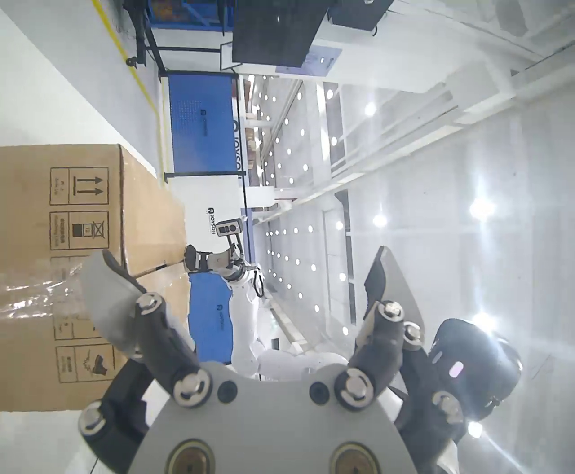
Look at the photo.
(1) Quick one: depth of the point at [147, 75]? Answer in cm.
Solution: I'd say 238.4 cm.
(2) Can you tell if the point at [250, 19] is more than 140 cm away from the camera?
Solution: Yep.
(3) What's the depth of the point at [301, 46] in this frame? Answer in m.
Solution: 2.174 m, roughly.
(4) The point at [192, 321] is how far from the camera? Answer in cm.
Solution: It's 303.0 cm away.
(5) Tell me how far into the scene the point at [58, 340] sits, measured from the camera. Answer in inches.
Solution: The camera is 6.8 in from the point at [58, 340].
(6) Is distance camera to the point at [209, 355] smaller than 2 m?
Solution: Nope.
